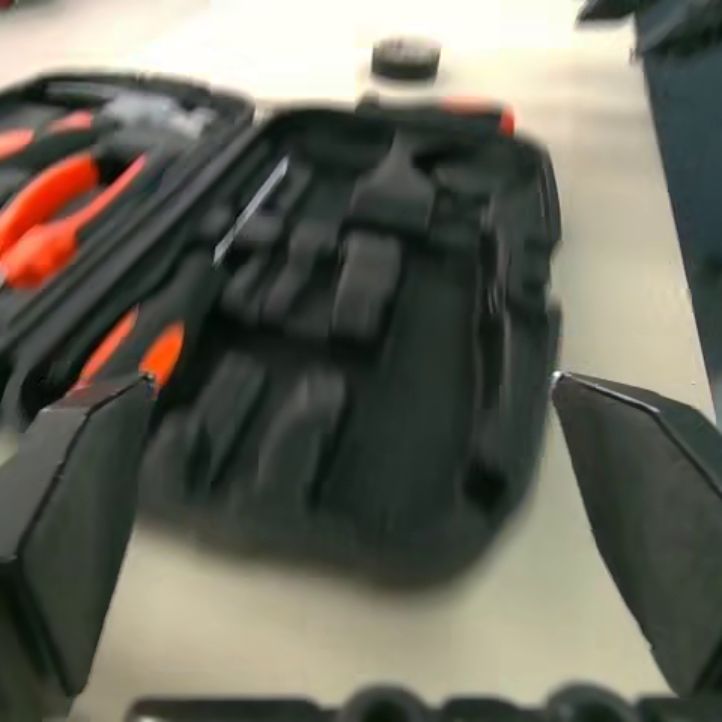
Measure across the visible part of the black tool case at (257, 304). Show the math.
Actual size: about 15.0 cm
Edges: (94, 268), (551, 369)
Apparent size = sqrt((551 - 94)^2 + (369 - 268)^2) = 468 px
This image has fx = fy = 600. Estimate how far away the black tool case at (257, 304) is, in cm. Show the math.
Depth = focal length * actual size / apparent size = 600 * 15.0 / 468 = 19.2 cm
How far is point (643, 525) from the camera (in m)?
0.07
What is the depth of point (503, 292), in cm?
20.1
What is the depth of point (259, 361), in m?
0.20
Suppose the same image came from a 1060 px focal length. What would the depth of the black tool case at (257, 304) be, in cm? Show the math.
Depth = focal length * actual size / apparent size = 1060 * 15.0 / 468 = 34.0 cm
